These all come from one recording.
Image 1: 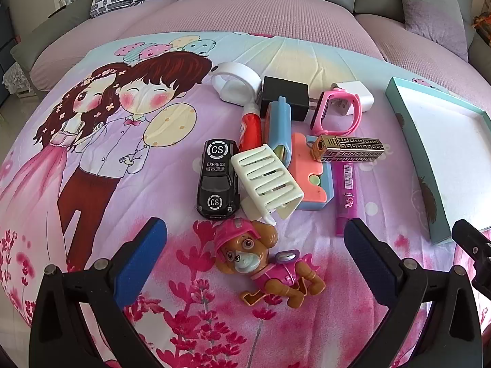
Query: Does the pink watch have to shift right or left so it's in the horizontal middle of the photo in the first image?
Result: Left.
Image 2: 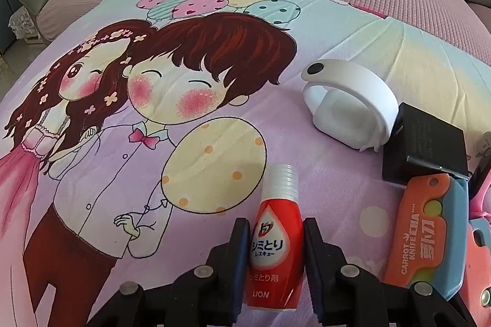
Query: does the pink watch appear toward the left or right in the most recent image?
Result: Right.
